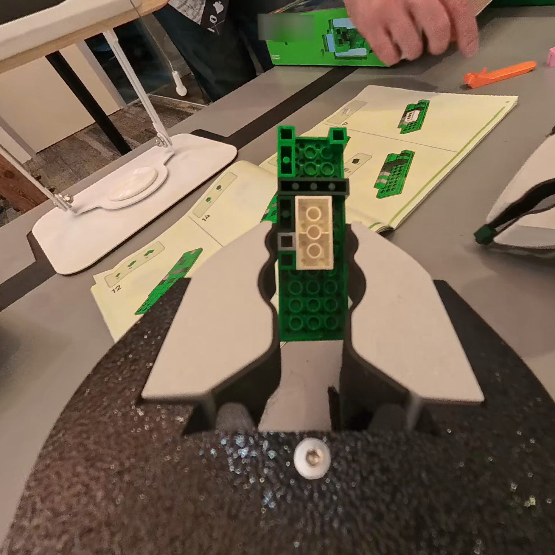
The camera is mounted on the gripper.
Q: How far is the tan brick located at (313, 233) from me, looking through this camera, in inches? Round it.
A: 5 inches.
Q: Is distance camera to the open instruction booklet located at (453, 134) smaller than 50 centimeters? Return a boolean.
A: True
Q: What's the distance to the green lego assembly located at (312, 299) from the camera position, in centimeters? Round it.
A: 14 centimeters.
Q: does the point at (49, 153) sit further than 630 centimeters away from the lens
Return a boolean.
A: False
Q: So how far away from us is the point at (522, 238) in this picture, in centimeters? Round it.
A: 15 centimeters.
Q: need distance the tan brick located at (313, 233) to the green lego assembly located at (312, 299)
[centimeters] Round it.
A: 3 centimeters.
